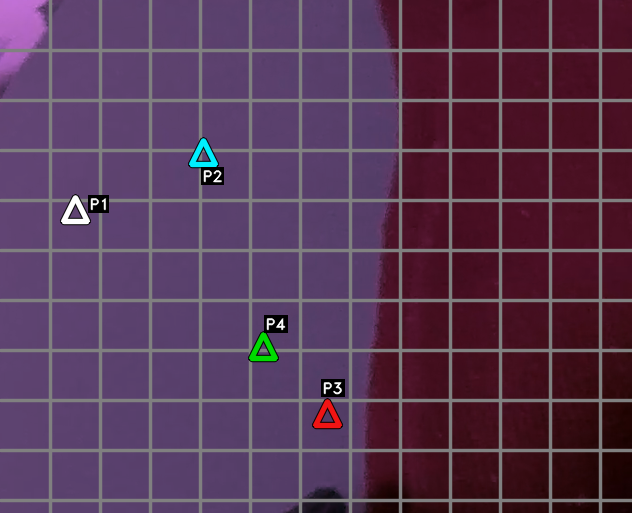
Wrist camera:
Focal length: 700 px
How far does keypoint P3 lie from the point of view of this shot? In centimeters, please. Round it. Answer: 21cm.
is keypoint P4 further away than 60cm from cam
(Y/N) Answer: N.
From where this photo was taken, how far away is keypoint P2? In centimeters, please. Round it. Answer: 33cm.
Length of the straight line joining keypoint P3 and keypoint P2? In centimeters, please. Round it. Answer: 17cm.
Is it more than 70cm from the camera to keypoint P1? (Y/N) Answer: N.
